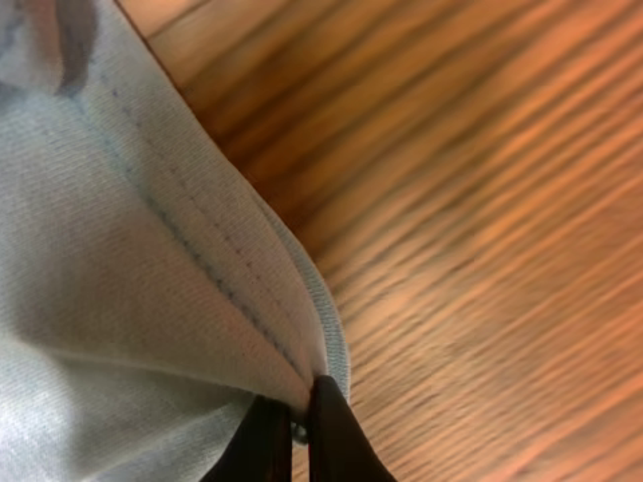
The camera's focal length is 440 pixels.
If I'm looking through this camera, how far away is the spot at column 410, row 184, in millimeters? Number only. 88
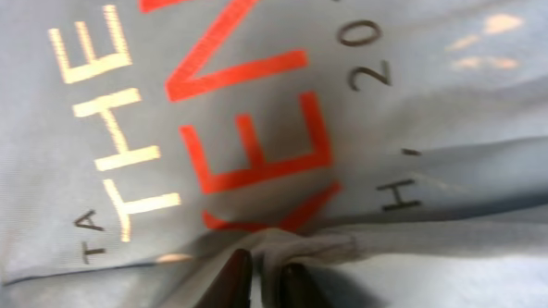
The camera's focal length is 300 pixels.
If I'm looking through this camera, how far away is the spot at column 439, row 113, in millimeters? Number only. 99
